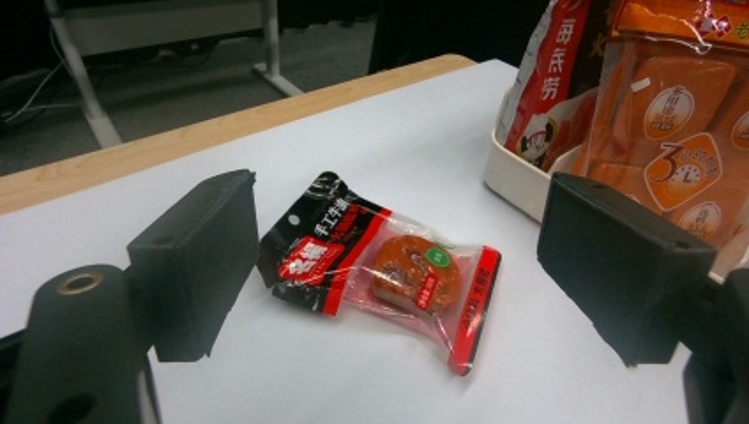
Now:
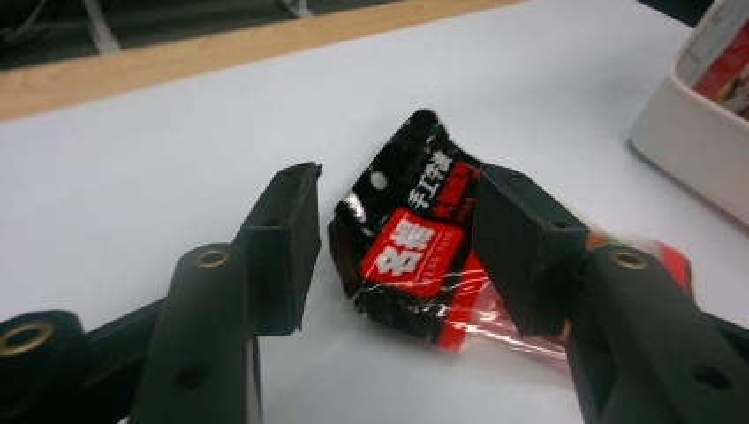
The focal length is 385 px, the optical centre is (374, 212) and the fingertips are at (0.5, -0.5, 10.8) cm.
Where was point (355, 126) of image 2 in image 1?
[286, 185]
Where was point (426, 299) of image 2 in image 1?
[315, 286]
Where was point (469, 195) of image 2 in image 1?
[356, 225]
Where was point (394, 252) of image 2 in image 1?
[300, 262]
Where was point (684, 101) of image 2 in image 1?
[500, 153]
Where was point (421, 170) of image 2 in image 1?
[325, 211]
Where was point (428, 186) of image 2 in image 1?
[329, 221]
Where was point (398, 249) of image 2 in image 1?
[303, 260]
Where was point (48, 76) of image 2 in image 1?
[74, 165]
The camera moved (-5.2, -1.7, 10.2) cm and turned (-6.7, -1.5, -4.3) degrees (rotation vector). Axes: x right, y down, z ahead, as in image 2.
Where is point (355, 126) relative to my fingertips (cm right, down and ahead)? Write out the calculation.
In image 1: (286, 185)
Lens distortion: small
Corrected for the turn = (286, 185) rotated by (6.7, 1.5, 4.3) degrees = (299, 133)
Shift in x = 299 − 355 = -56 px
Pixels from centre = 299 − 374 = -75 px
Depth = (focal length × move right − pixels from centre × move ahead) ÷ shift = (385 × (-5.2) − (-75) × 10.2) ÷ (-56) = (-2002 − (-765)) ÷ (-56) = -1237 ÷ (-56) = 22.1 cm
Right of the camera = (x − centre x) × depth ÷ focal length = (355 − 374) × 22.1 ÷ 385 = -1.1 cm
Down from the camera = (y − centre y) × depth ÷ focal length = (126 − 212) × 22.1 ÷ 385 = -4.9 cm
From the fingertips = (right, down, depth) − fingertips = (-1.1, -4.9, 22.1) − (0.5, -0.5, 10.8) = (-1.6, -4.4, 11.3) cm
Would closing now pinch that exact spot? no
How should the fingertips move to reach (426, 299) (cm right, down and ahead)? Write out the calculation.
In image 1: (315, 286)
Lens distortion: small
Corrected for the turn = (315, 286) rotated by (6.7, 1.5, 4.3) degrees = (322, 236)
Shift in x = 322 − 426 = -104 px
Pixels from centre = 322 − 374 = -52 px
Depth = (focal length × move right − pixels from centre × move ahead) ÷ shift = (385 × (-5.2) − (-52) × 10.2) ÷ (-104) = (-2002 − (-530.4)) ÷ (-104) = -1471.6 ÷ (-104) = 14.1 cm
Right of the camera = (x − centre x) × depth ÷ focal length = (426 − 374) × 14.1 ÷ 385 = 1.9 cm
Down from the camera = (y − centre y) × depth ÷ focal length = (299 − 212) × 14.1 ÷ 385 = 3.2 cm
From the fingertips = (right, down, depth) − fingertips = (1.9, 3.2, 14.1) − (0.5, -0.5, 10.8) = (1.4, 3.7, 3.3) cm
Would closing now pinch that exact spot? no
